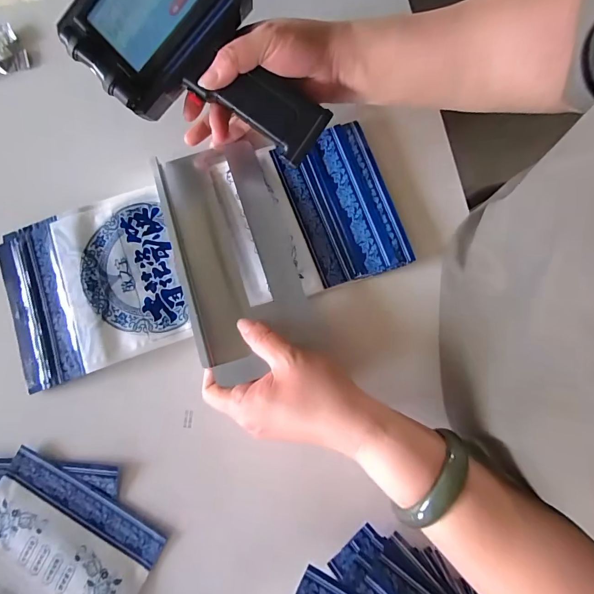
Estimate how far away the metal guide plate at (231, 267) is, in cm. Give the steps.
Edge pixels: (199, 152), (253, 354)
Physical size ~ 19.8 cm
Size in pixels = sqrt((253 - 199)**2 + (354 - 152)**2) = 209 px
Focal length ~ 360 px
Distance from the camera = focal length * physical size / size in pixels = 360 * 19.8 / 209 = 34.1 cm
